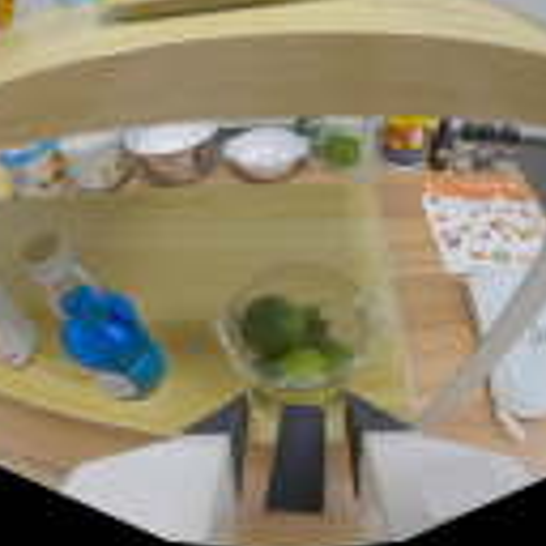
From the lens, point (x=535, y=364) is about 303 millimetres away.
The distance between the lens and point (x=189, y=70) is 37 millimetres.
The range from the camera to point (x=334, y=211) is 266 millimetres.
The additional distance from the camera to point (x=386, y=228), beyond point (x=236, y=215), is 202 millimetres.
